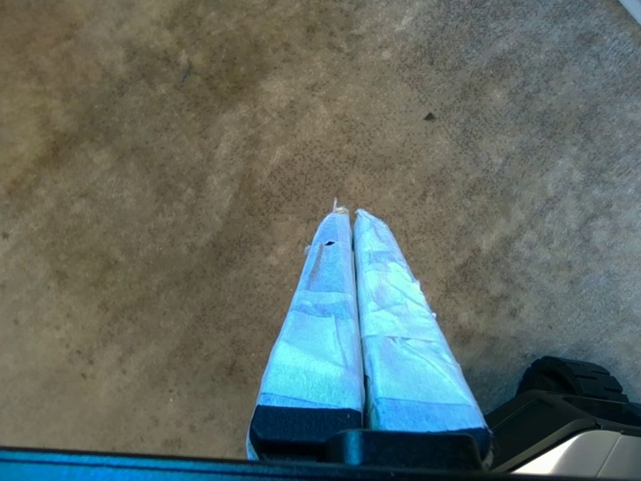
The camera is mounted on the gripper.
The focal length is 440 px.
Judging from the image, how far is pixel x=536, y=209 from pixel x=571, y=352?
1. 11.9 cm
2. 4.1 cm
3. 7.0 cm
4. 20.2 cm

4.

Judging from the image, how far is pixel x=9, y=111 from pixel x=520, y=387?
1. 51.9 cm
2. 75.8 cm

2.

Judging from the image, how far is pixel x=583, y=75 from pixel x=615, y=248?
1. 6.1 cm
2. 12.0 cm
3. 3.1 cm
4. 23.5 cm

4.

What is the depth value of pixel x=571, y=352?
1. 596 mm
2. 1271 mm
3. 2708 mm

1.

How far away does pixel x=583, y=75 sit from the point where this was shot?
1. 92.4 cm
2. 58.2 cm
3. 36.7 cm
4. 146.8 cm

2.

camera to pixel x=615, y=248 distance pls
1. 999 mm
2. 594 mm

2.

